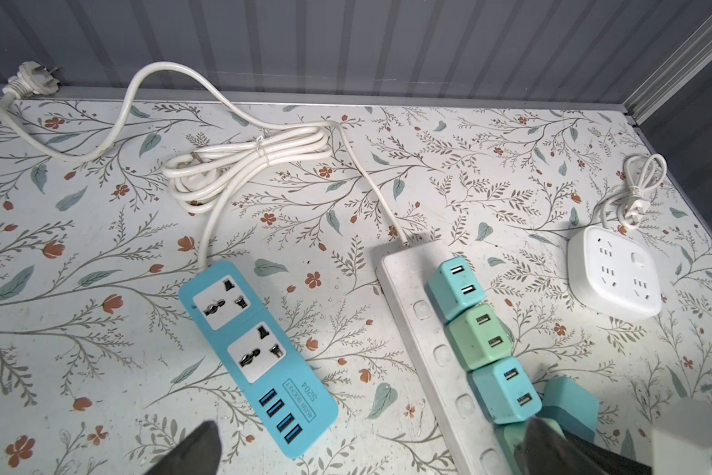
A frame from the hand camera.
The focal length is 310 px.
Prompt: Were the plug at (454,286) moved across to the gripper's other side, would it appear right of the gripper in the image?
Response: no

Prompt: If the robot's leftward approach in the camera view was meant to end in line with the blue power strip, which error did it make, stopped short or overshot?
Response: stopped short

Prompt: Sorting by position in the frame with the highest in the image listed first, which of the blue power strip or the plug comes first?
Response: the plug

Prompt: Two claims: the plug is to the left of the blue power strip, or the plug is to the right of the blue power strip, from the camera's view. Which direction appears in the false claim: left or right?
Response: left

